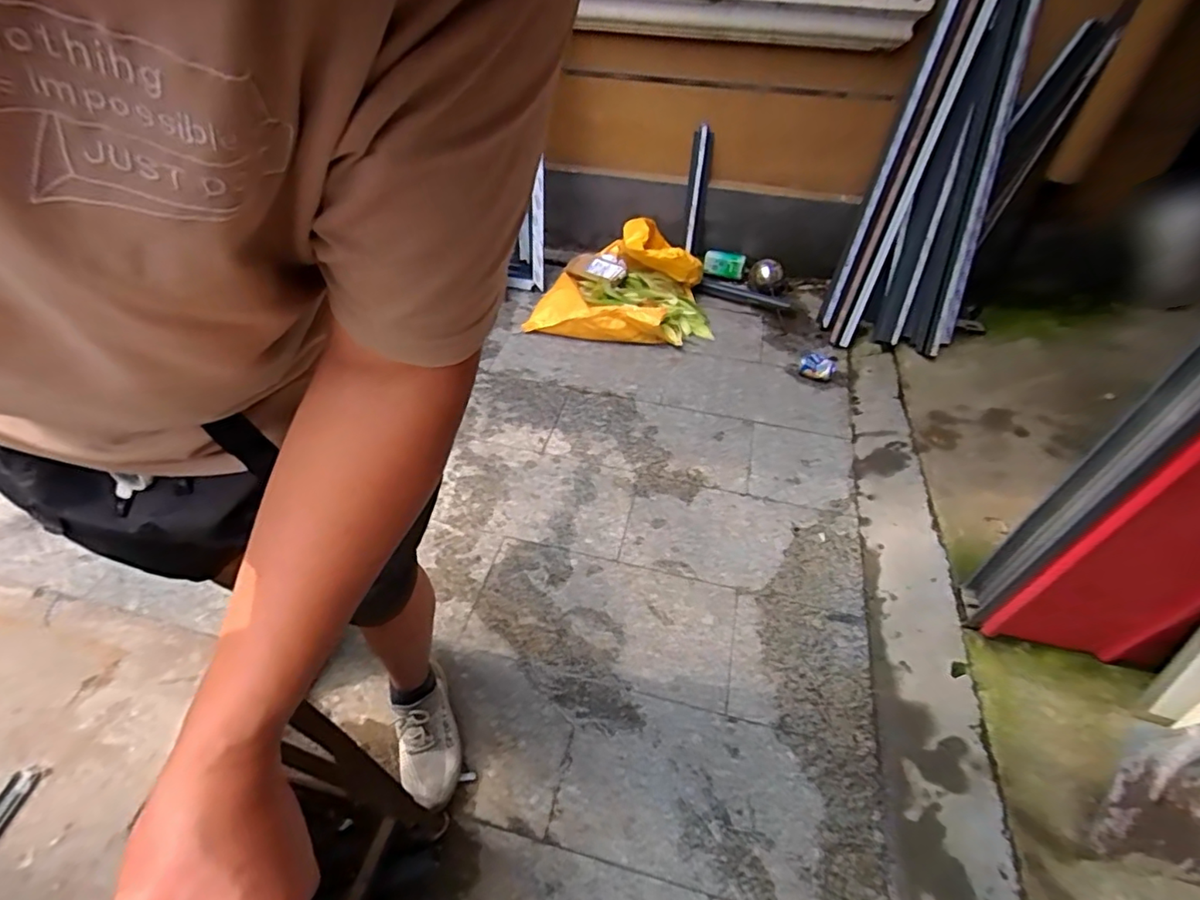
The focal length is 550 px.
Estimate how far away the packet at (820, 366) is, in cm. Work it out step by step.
Opposite edges: (798, 367), (837, 367)
True size ≈ 13.0 cm
Size in pixels = 837 − 798 = 39 px
Depth = focal length × true size / size in pixels = 550 × 13.0 / 39 = 183.3 cm
